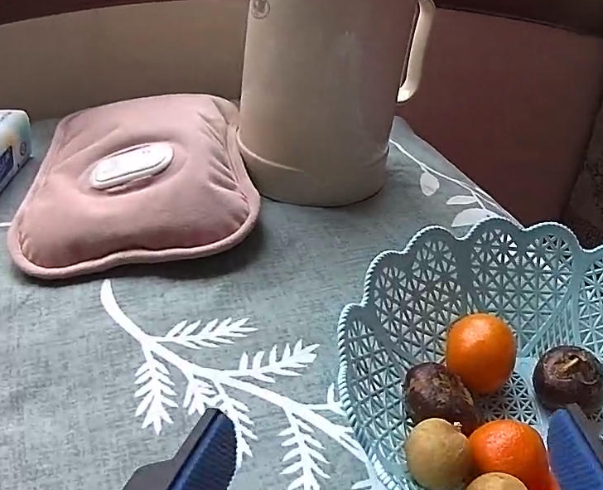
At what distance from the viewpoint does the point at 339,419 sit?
22.7cm

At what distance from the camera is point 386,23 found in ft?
1.066

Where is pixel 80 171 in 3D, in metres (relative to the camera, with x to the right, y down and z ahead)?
(-0.161, -0.054, 0.342)

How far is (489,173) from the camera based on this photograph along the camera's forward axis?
0.804 meters

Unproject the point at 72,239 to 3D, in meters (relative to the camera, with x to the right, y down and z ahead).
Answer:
(-0.141, -0.005, 0.291)

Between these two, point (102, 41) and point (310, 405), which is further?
point (102, 41)

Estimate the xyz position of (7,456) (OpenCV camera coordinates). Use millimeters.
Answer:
(-142, 92, 194)

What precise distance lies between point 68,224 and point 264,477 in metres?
0.197

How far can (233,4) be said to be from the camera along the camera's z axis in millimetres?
536

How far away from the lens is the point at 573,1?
0.658 meters

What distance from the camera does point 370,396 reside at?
0.660ft

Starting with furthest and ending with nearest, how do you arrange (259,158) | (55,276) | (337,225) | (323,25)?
1. (259,158)
2. (337,225)
3. (323,25)
4. (55,276)

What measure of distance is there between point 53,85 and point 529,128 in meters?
0.713

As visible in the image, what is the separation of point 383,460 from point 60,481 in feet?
0.460

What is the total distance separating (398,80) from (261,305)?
202 millimetres

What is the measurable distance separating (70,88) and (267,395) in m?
0.452

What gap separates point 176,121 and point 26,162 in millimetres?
165

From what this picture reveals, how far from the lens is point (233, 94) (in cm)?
59.1

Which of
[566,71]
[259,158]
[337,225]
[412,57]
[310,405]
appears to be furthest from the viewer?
[566,71]

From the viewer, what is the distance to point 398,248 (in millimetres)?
337

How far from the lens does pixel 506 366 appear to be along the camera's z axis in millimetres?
225

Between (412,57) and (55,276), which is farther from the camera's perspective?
(412,57)

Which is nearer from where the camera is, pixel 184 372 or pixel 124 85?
pixel 184 372
